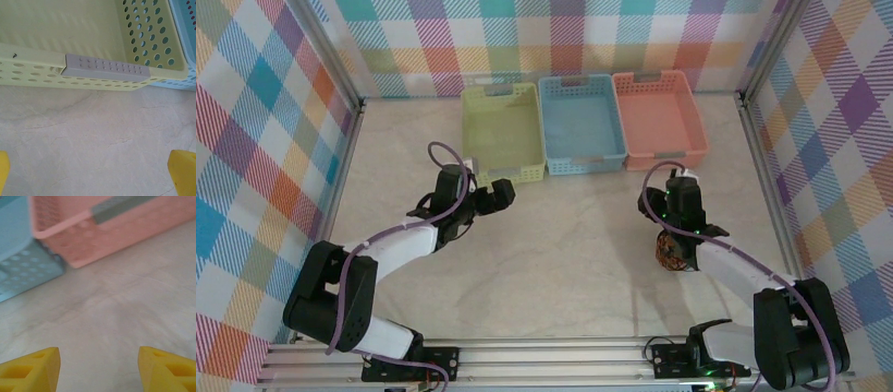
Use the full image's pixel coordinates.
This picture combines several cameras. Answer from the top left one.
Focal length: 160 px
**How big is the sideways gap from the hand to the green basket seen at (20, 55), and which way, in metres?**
left: 0.040 m

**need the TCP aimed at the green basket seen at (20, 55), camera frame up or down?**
up

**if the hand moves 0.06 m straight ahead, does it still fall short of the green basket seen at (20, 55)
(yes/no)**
no

